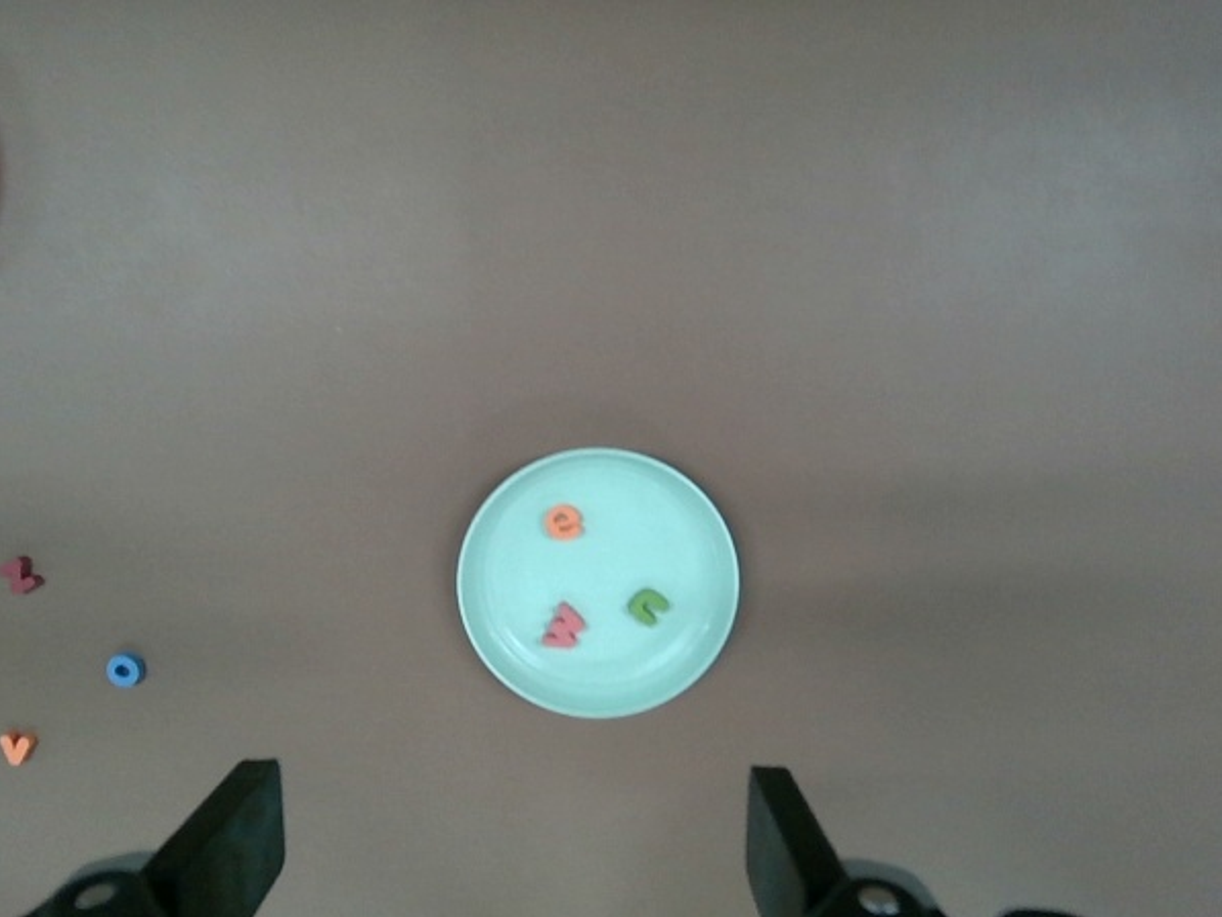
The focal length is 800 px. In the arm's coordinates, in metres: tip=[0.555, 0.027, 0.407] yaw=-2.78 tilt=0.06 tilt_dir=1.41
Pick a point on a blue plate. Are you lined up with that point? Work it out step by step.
Blue plate: at (658, 537)
Going straight down, the gripper lands at: (569, 484)
Offset right in the image ≈ 0.062 m
Offset up in the image ≈ -0.040 m
Image right, in the arm's axes = (cos(yaw), sin(yaw)) = (cos(-2.78), sin(-2.78)) = (-0.935, -0.354)
Image up, in the arm's axes = (-sin(yaw), cos(yaw)) = (0.354, -0.935)
Move = offset right × image right + offset up × image up = 0.062 × (-0.935, -0.354) + (-0.040) × (0.354, -0.935) = (-0.072, 0.015) m
Goal = tip + move = (0.555, 0.027) + (-0.072, 0.015) = (0.483, 0.042) m
Length of the move = √((-0.072)² + 0.015²) = 0.074 m
Lined up (within 0.02 m)? 0.074 ≥ 0.02, so no
